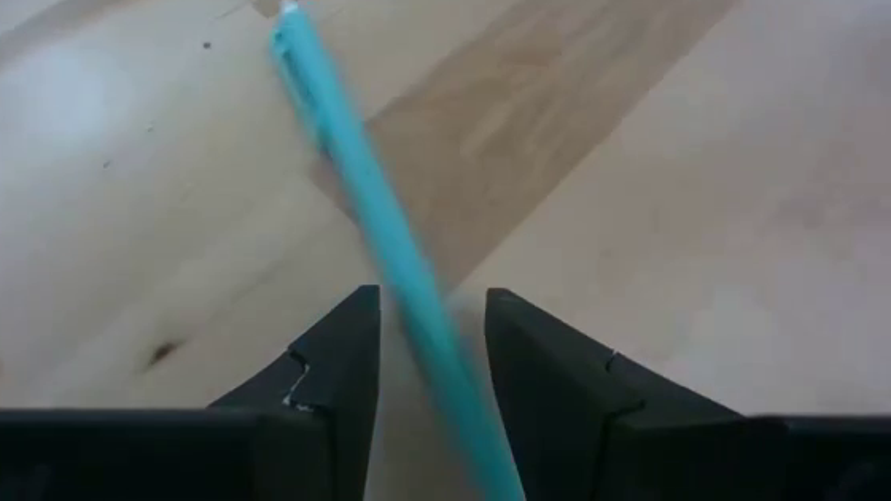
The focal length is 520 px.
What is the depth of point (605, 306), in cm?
11.7
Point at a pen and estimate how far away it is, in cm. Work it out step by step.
Location: (350, 135)
Edges: (376, 263), (419, 243)
Size in the image = √((419 - 376)² + (263 - 243)²) = 47 px
Real size ≈ 1.1 cm
Distance = focal length × real size / size in the image = 520 × 1.1 / 47 = 12.2 cm
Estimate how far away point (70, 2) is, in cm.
14.4
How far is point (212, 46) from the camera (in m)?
0.141
